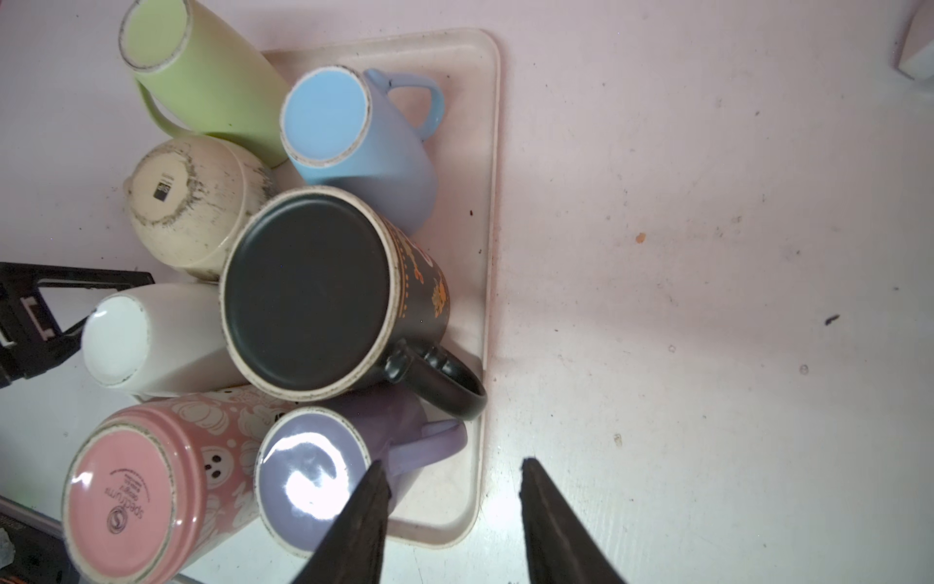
Operator: In pixel coordinates with the origin at the top-left and y increasing downward, which has the larger y value: the purple mug at pixel (322, 445) or the white mug at pixel (153, 347)?
Robot: the purple mug
Operator: Is the cream mug at pixel (199, 185) closer to the image's left edge than to its right edge?
Robot: yes
Operator: After exchanging the two side halves of this picture, would the right half contain the white mug at pixel (153, 347)?
Robot: yes
Operator: A tight bounding box around the white mug at pixel (153, 347) must grow to also include the purple mug at pixel (322, 445). Which side edge has to be pushed outward, the right or left one?
Robot: right
Operator: If each half of the frame held a separate inventory, which half's inventory, right or left, would contain the cream mug at pixel (199, 185)?
Robot: left
Operator: Measuring x from the photo's centre, increasing to the left, is the purple mug at pixel (322, 445)'s horizontal error positive or negative?
Robot: positive
